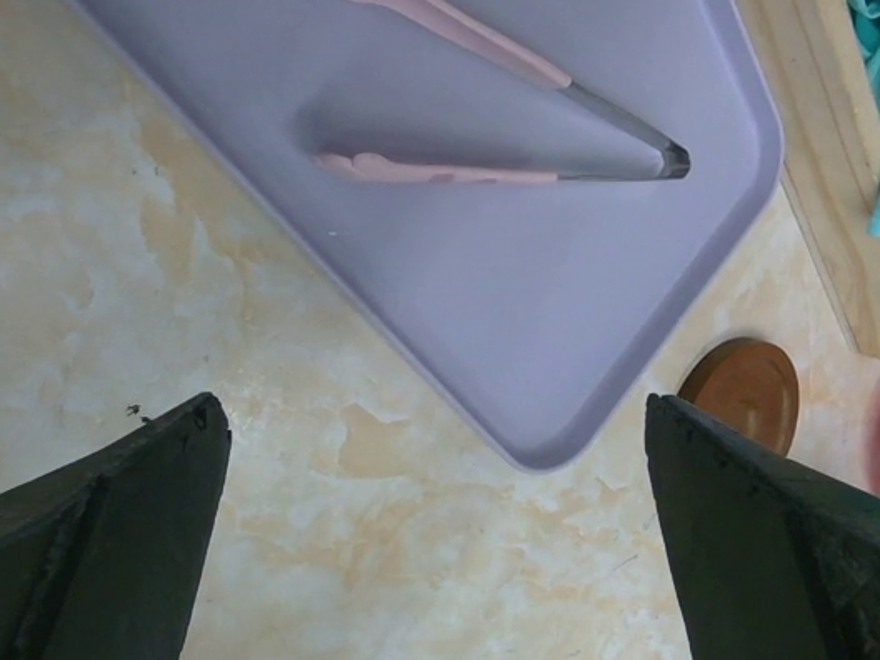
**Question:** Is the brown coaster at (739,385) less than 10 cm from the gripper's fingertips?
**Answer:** nope

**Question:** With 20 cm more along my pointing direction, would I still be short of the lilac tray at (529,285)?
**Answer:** nope

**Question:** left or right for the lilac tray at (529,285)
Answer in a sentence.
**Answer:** To grasp the lilac tray at (529,285), the jaws have to slide right.

